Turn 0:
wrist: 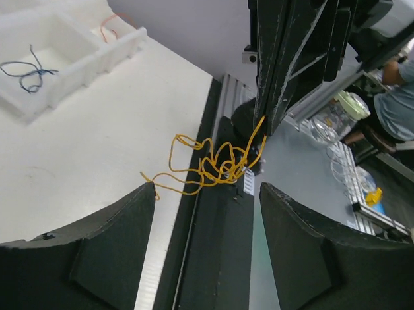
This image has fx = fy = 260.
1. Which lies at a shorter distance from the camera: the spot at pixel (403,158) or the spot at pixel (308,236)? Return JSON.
{"answer": "spot at pixel (308,236)"}
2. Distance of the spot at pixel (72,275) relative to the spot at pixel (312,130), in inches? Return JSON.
{"answer_in": 37.0}
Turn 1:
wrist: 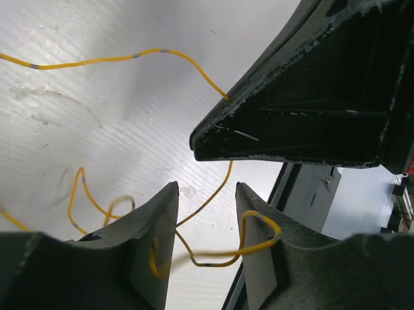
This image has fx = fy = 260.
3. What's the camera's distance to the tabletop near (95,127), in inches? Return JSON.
{"answer_in": 6.3}
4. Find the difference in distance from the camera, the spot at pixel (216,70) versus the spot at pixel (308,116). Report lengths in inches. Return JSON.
{"answer_in": 4.1}
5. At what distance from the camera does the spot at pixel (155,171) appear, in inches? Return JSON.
{"answer_in": 7.6}
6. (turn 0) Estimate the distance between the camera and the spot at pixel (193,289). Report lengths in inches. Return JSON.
{"answer_in": 16.1}
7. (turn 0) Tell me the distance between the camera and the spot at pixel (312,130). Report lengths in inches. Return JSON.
{"answer_in": 35.5}
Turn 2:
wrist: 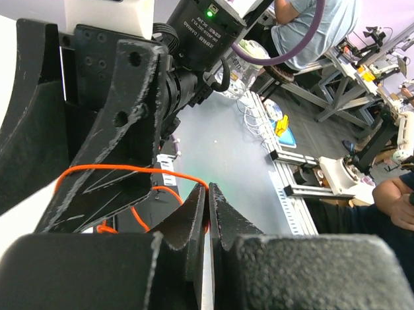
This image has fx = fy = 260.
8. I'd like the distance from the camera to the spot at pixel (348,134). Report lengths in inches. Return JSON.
{"answer_in": 186.7}
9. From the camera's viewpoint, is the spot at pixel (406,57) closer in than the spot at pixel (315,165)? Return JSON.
{"answer": false}
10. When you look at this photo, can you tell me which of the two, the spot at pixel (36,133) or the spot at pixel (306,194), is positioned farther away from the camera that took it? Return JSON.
{"answer": "spot at pixel (306,194)"}
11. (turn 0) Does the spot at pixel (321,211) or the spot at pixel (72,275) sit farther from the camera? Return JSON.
{"answer": "spot at pixel (321,211)"}
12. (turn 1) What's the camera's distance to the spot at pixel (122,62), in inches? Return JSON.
{"answer_in": 6.4}
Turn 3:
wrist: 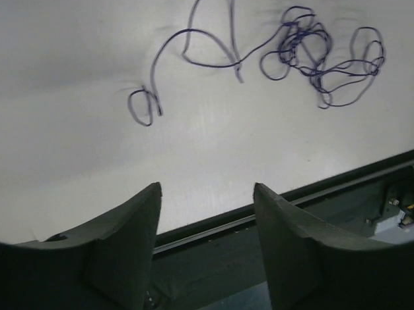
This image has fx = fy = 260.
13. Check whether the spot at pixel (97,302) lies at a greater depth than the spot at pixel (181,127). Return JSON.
{"answer": false}
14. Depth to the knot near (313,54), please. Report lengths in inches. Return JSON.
{"answer_in": 11.1}
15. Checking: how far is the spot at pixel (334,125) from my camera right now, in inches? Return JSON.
{"answer_in": 13.2}
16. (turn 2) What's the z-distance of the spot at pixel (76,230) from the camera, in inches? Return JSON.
{"answer_in": 5.5}
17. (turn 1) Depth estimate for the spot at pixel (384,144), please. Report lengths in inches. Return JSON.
{"answer_in": 4.1}
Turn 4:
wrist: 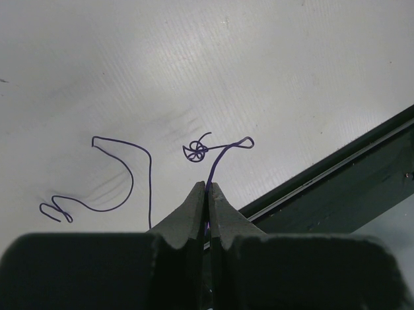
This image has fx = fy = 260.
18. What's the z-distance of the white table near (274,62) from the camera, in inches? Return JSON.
{"answer_in": 12.1}
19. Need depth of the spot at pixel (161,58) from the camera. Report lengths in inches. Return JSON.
{"answer_in": 10.7}
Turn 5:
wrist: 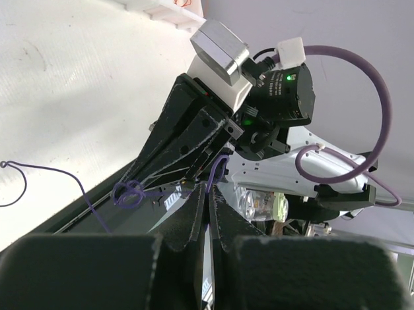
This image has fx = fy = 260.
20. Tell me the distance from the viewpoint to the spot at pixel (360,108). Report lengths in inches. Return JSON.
{"answer_in": 26.9}
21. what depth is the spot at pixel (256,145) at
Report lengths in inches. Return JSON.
{"answer_in": 13.4}
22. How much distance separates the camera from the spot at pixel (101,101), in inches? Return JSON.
{"answer_in": 18.4}
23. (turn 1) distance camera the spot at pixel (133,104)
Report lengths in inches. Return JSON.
{"answer_in": 6.8}
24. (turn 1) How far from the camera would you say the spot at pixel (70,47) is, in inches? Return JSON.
{"answer_in": 5.6}
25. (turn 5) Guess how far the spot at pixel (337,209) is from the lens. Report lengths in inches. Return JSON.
{"answer_in": 19.0}
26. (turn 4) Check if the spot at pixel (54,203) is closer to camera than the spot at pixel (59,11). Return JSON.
{"answer": false}
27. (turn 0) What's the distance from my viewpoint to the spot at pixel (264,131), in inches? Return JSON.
{"answer_in": 6.3}
